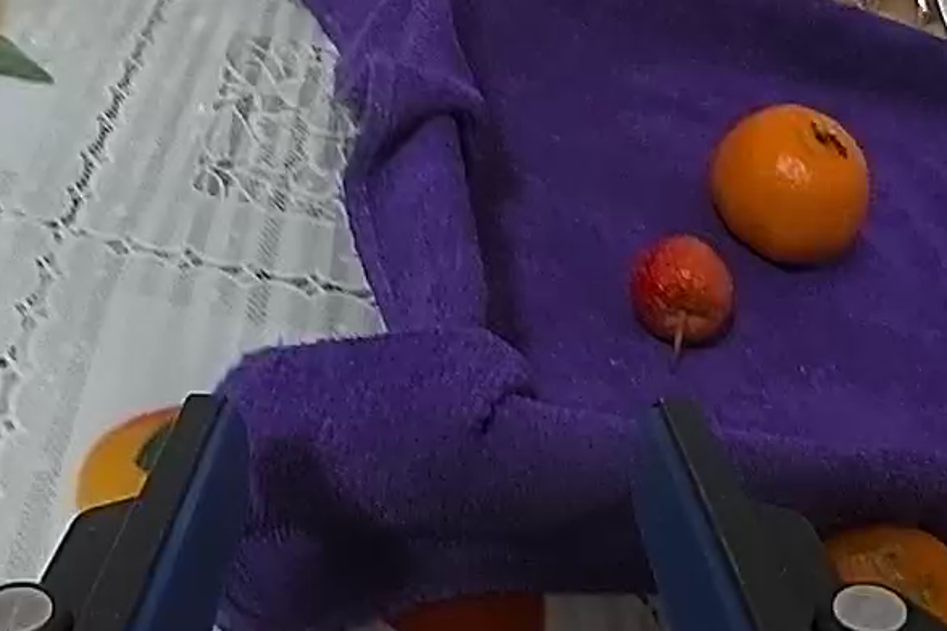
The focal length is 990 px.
Question: the small dark reddish fruit near (684, 289), width
Answer: Approx. 0.9 in

Question: which one closer to camera, the purple towel or the small dark reddish fruit near (684, 289)?
Answer: The small dark reddish fruit

